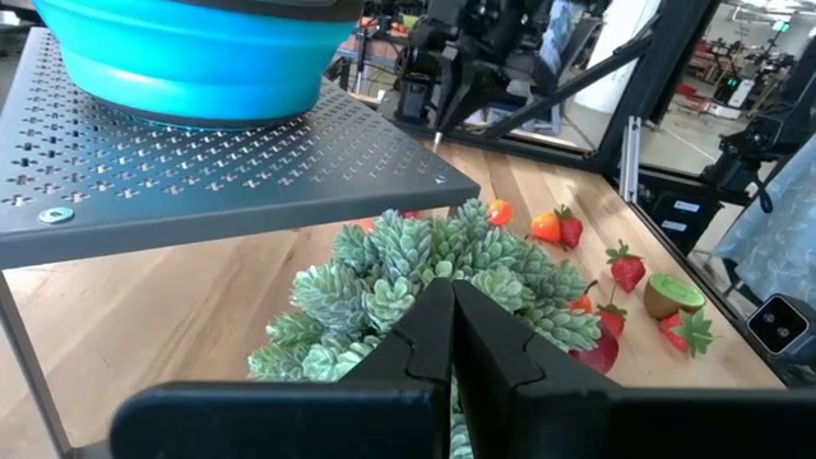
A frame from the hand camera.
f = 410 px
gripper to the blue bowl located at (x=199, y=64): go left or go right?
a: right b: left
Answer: b
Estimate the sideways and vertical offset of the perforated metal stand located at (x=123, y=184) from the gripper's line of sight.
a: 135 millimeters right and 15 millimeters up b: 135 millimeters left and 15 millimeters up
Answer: b
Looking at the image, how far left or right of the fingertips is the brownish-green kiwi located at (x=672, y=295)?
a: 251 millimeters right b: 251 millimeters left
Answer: a
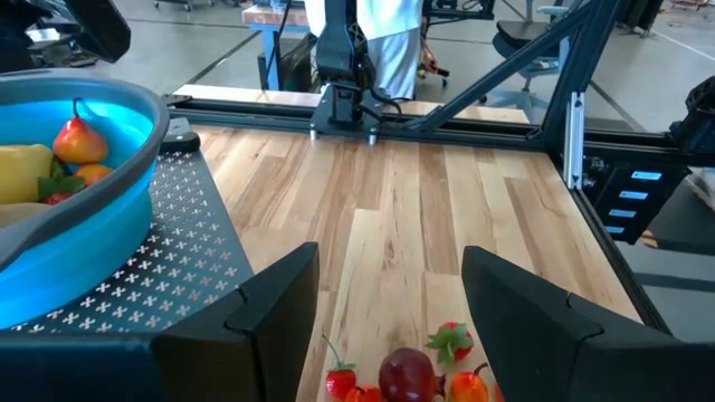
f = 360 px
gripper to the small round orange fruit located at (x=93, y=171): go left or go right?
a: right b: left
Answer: b
